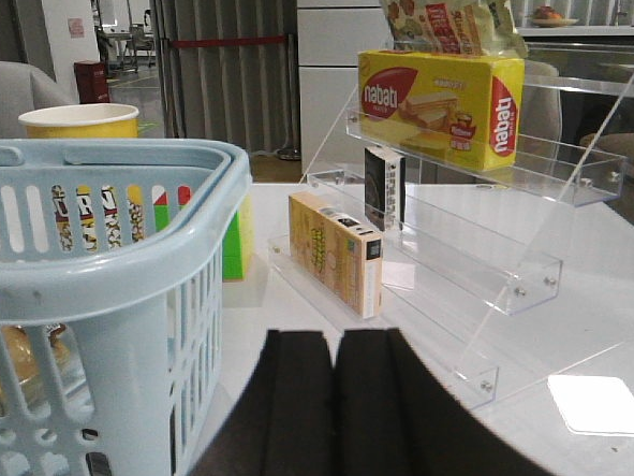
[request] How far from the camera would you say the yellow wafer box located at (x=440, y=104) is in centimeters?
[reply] about 47.5 cm
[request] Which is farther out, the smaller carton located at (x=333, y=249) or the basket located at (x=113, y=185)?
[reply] the smaller carton
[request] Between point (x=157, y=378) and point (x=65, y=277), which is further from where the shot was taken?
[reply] point (x=157, y=378)
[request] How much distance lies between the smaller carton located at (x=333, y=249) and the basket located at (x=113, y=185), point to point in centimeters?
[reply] about 21.4 cm
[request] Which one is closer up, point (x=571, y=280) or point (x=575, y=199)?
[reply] point (x=575, y=199)
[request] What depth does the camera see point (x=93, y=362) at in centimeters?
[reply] about 23.3 cm
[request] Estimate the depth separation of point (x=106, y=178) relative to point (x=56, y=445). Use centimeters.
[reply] about 14.4 cm
